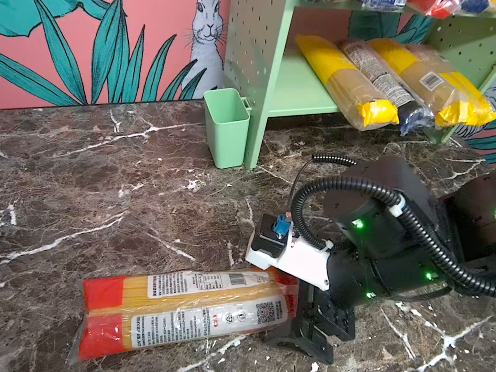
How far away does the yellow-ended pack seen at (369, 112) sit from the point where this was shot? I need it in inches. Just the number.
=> 18.6
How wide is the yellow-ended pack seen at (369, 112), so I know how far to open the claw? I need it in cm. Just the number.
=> 6.4
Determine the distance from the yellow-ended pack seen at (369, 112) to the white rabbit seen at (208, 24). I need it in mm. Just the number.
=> 380
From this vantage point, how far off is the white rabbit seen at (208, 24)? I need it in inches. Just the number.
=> 24.5
